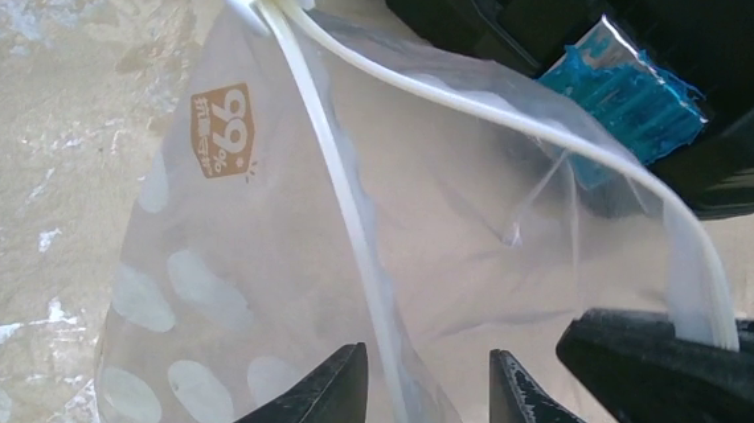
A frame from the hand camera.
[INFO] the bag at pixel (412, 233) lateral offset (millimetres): left by 20
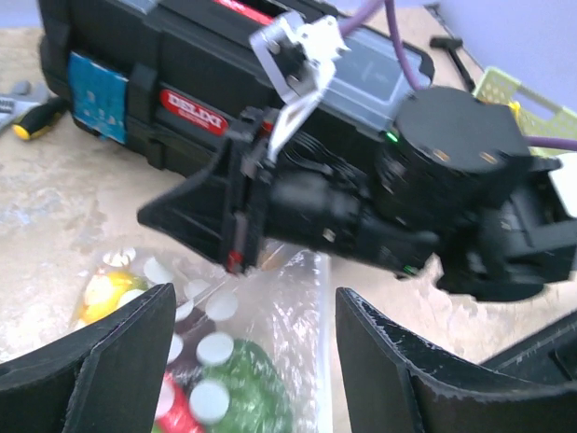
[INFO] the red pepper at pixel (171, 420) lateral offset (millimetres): left by 85
